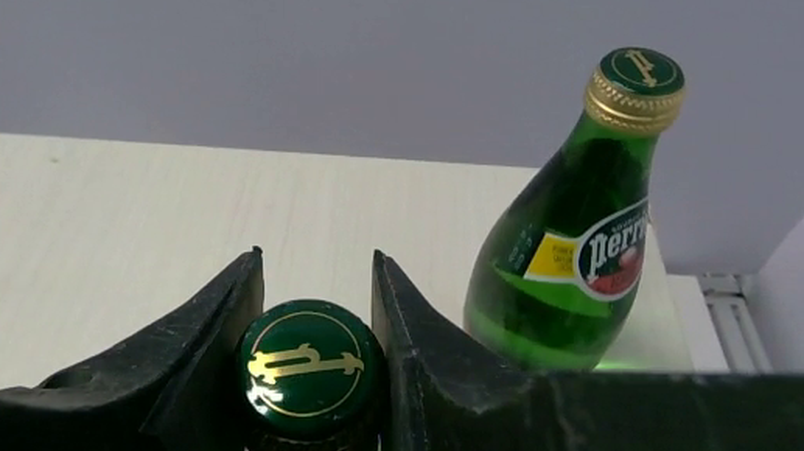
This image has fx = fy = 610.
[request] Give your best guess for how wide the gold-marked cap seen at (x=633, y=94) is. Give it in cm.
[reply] About 2.7 centimetres.
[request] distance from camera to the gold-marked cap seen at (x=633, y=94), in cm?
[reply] Roughly 18.5 centimetres.
